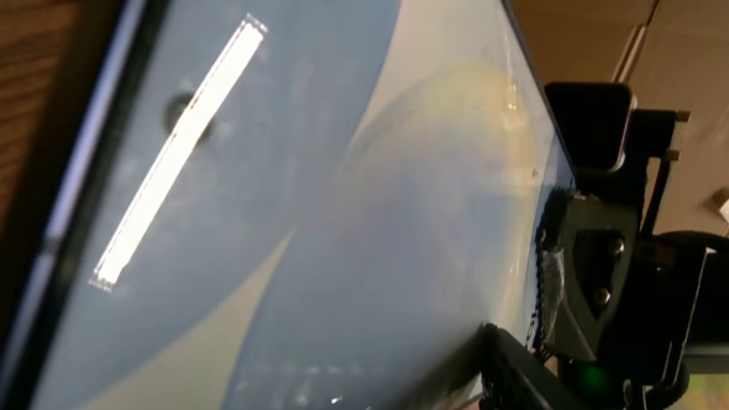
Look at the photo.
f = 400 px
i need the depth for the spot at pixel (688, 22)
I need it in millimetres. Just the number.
662

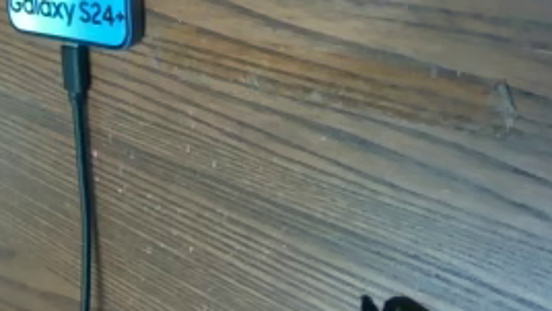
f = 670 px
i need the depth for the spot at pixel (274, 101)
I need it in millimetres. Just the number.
238

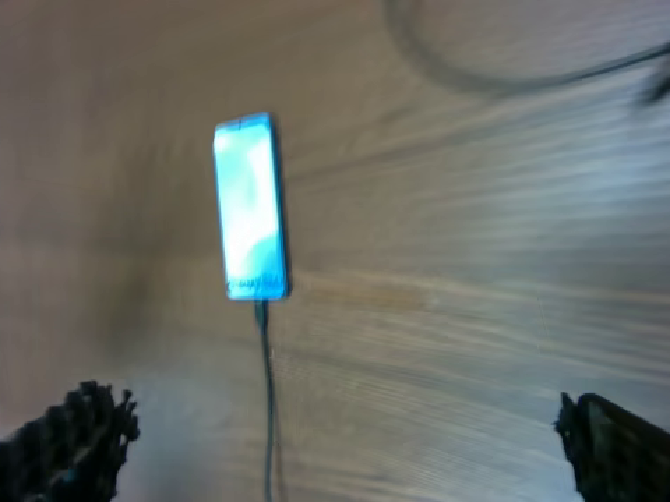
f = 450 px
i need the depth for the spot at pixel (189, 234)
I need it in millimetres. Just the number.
474

